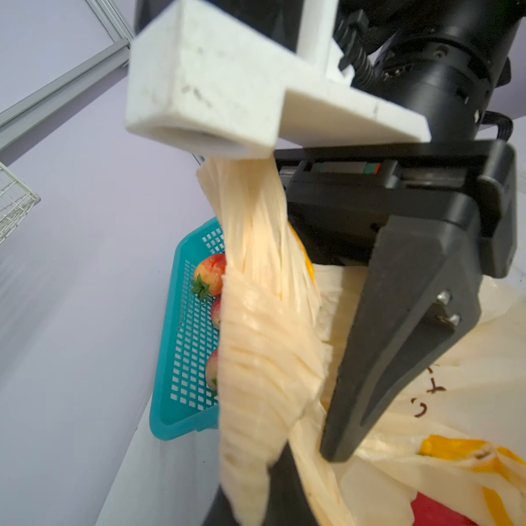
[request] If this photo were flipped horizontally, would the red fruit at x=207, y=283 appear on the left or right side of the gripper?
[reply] Right.
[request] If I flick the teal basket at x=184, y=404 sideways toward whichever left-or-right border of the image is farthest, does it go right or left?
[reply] Right.
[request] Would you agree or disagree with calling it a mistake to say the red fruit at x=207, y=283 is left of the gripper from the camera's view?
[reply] Disagree.
